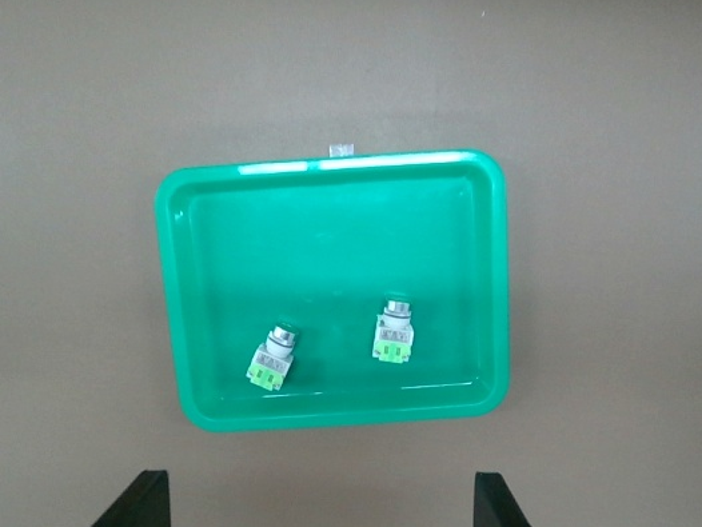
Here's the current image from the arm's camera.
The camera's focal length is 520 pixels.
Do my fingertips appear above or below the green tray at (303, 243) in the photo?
In the photo, the fingertips are below the green tray at (303, 243).

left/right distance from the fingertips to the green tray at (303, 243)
44 millimeters to the left, more or less.

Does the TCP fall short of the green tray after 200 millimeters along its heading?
yes

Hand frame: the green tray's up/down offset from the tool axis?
It's 76 millimeters up.

